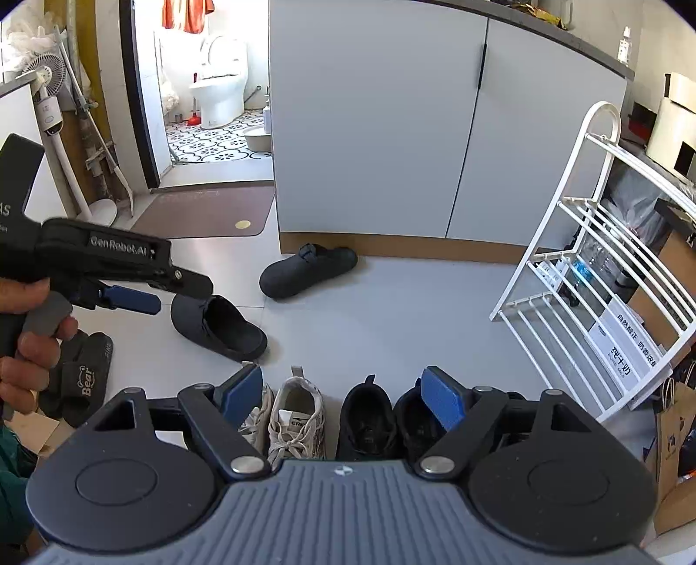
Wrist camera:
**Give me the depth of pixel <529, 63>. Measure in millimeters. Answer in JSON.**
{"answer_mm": 540}

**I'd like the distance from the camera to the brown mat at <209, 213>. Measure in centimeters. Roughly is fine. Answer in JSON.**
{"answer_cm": 117}

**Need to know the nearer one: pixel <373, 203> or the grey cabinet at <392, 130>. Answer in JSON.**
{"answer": "grey cabinet at <392, 130>"}

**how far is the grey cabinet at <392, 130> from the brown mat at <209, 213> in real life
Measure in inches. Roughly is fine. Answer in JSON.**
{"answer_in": 31}

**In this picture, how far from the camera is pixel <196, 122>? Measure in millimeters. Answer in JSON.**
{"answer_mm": 2254}

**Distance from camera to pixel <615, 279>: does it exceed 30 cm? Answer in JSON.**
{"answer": true}

